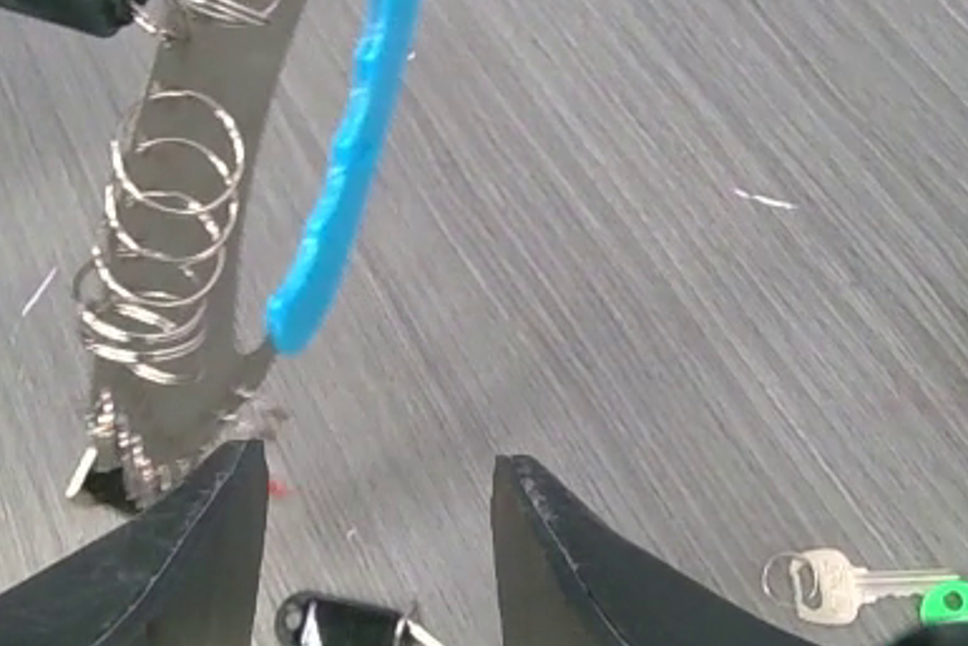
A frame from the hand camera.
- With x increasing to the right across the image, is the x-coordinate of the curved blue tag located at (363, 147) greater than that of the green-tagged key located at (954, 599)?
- No
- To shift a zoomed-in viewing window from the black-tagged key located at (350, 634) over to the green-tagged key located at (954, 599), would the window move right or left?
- Right
